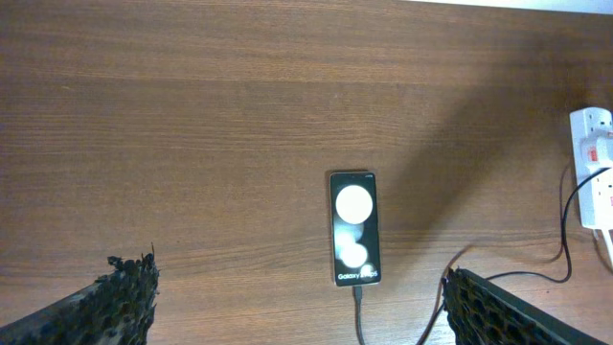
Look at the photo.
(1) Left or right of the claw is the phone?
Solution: right
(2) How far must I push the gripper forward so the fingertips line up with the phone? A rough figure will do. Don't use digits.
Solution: twenty-nine centimetres
